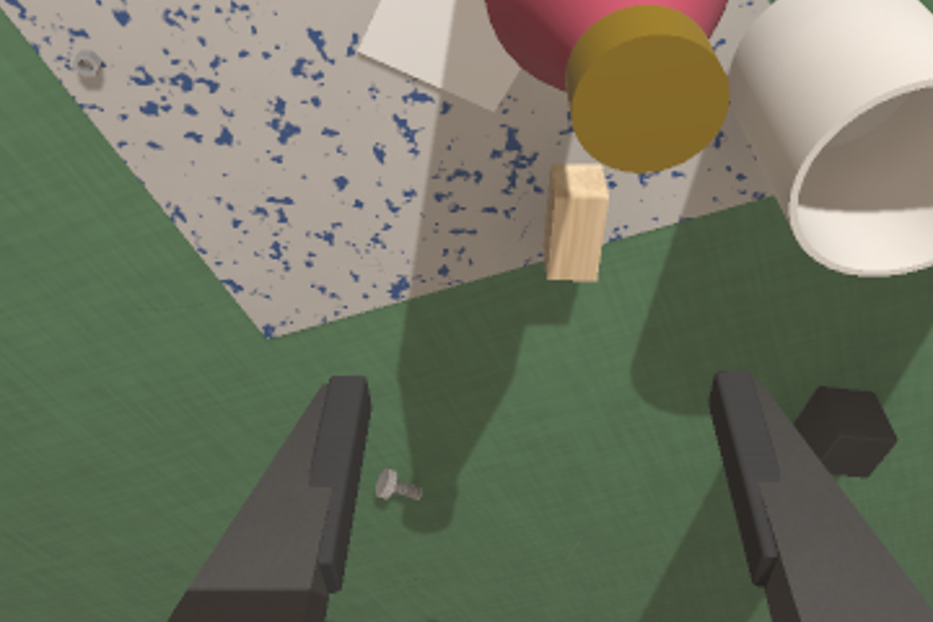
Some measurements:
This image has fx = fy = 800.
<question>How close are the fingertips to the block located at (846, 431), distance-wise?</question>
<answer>405 millimetres.</answer>
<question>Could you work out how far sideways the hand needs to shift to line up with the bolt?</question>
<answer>87 millimetres to the left.</answer>
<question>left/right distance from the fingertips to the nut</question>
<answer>191 millimetres to the left.</answer>
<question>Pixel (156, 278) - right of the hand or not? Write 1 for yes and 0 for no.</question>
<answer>0</answer>
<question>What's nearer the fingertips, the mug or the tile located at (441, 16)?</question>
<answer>The tile.</answer>
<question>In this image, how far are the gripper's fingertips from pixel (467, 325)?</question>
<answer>323 millimetres.</answer>
